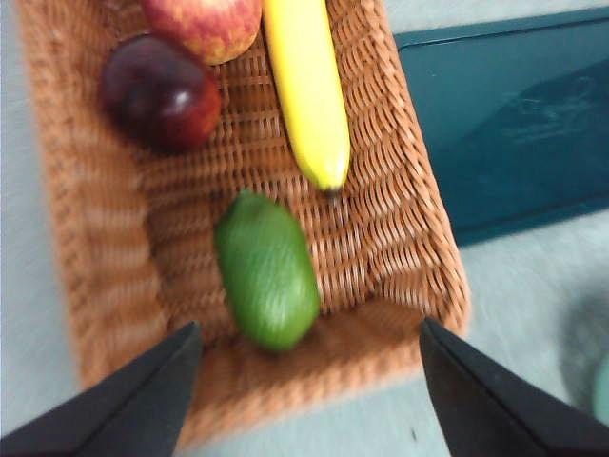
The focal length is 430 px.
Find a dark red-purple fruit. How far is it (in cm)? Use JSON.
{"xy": [156, 91], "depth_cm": 22.0}
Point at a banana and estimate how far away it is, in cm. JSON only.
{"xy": [306, 86], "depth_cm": 25.8}
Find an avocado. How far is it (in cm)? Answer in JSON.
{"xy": [266, 270], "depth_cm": 21.7}
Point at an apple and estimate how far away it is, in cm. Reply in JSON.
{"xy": [206, 20], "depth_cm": 23.4}
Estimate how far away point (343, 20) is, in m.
0.278
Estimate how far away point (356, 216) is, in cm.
28.6
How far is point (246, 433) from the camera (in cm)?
26.1
